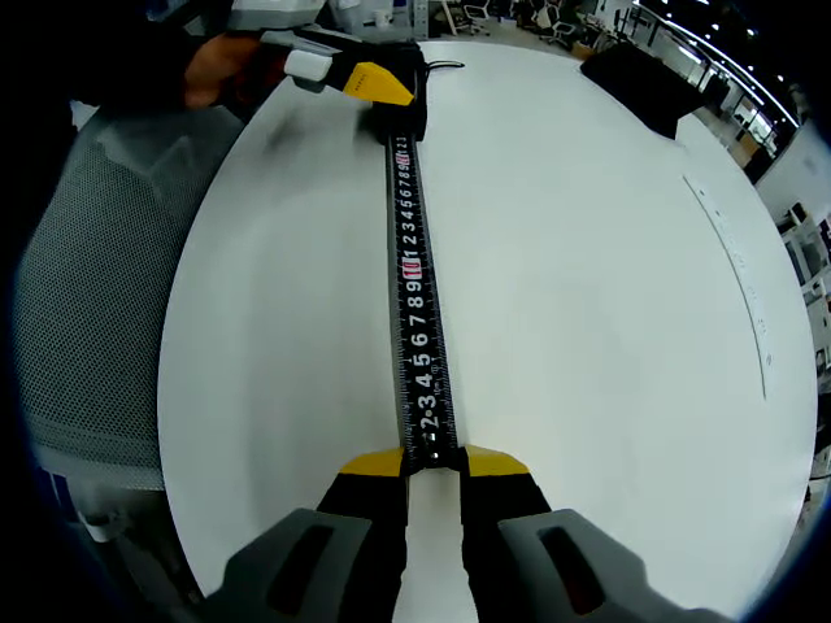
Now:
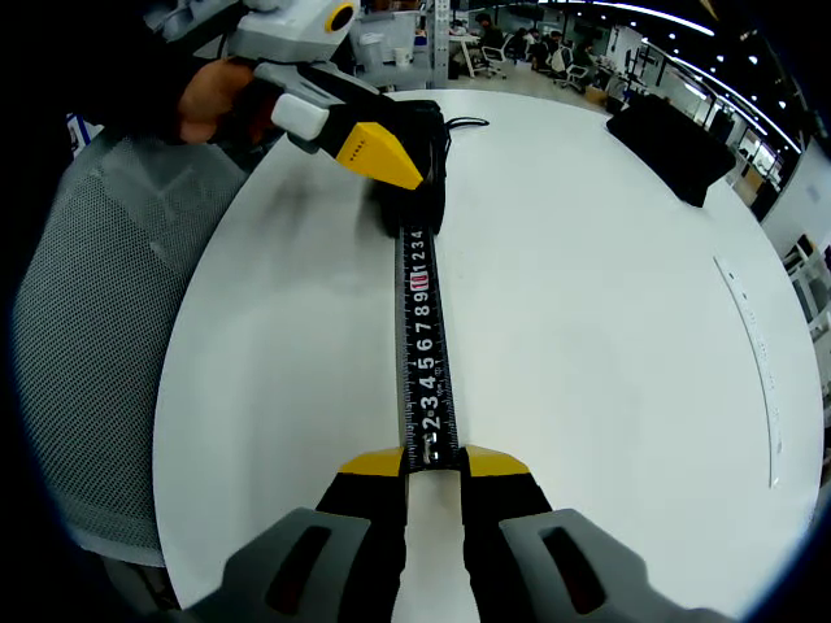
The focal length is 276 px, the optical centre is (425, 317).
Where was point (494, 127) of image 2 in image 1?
[473, 71]
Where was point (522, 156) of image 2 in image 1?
[497, 91]
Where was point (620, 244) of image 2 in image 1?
[587, 156]
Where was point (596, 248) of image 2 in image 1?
[564, 157]
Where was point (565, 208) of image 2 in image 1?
[535, 128]
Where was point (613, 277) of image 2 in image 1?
[581, 178]
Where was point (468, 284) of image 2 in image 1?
[449, 178]
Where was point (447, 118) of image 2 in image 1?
[427, 60]
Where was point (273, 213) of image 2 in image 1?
[274, 148]
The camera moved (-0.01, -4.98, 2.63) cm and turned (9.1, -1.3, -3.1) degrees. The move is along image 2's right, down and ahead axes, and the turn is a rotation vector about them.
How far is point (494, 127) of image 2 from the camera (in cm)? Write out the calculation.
In image 1: (473, 71)
Lens distortion: too large to triangulate
Depth by eye ≈ 29.2 cm
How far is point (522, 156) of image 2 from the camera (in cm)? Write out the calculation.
In image 1: (497, 91)
Lens distortion: too large to triangulate
Depth by eye ≈ 25.2 cm
